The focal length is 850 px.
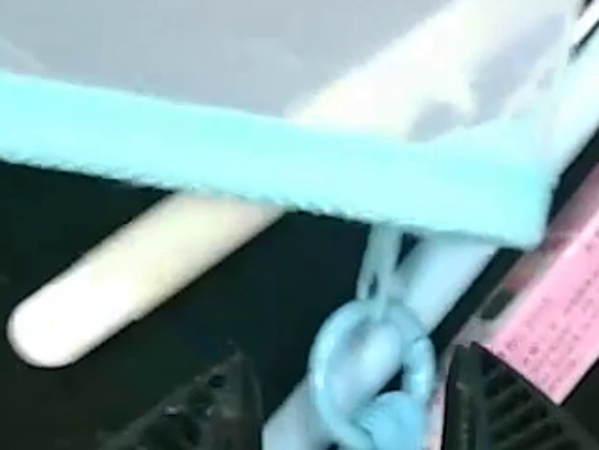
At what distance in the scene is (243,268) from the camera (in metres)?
0.148

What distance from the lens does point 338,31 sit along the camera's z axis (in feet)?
0.489

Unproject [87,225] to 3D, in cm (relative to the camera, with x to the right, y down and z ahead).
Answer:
(-3.5, 0.0, 14.3)

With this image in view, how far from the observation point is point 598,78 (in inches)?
5.87

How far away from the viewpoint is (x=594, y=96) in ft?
0.488

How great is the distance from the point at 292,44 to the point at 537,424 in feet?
0.250

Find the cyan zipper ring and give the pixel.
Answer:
(372, 369)

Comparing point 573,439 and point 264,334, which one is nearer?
point 573,439

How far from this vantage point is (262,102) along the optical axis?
14.7cm

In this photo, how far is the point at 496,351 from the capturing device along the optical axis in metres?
0.136

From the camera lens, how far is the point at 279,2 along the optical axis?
148 millimetres

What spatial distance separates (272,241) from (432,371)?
0.036m

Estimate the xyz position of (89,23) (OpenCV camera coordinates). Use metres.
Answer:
(-0.034, -0.032, 0.142)

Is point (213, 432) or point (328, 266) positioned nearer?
point (213, 432)

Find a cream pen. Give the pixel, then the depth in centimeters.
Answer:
(176, 257), 13.3 centimeters

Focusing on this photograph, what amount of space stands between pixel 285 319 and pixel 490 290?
39 millimetres

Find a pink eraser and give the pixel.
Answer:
[588, 275]

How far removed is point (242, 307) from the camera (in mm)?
148

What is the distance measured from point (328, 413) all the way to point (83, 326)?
4.0 centimetres
